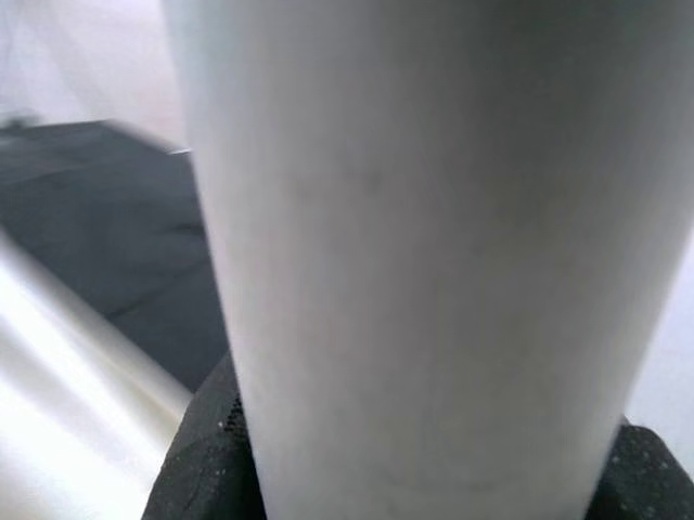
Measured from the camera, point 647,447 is 64mm away.
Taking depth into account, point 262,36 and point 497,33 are 22mm apart.
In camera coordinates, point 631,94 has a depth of 40mm.
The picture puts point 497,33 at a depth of 37mm.
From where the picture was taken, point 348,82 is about 41mm away.
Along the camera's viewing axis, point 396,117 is 41mm out.
